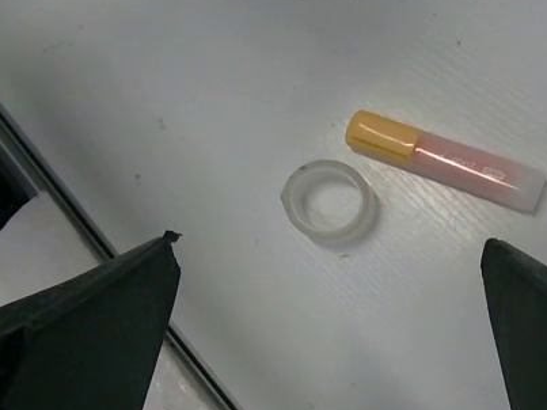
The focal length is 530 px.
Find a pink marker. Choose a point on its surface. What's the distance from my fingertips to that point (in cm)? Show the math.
Where the fingertips would meet: at (327, 252), depth ~ 14.9 cm
Pink marker: at (459, 166), depth ~ 30.6 cm
Forward = object depth - fingertip depth = 30.6 - 14.9 = 15.7 cm
Right of the fingertips ~ 6.9 cm
Down from the fingertips ~ -2.9 cm
Straight-line distance = sqrt(forward**2 + right**2 + down**2) = sqrt(15.7**2 + 6.9**2 + (-2.9)**2) = 17.4 cm
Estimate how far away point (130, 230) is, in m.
0.363
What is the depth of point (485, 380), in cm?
28.3
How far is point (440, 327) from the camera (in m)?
0.295
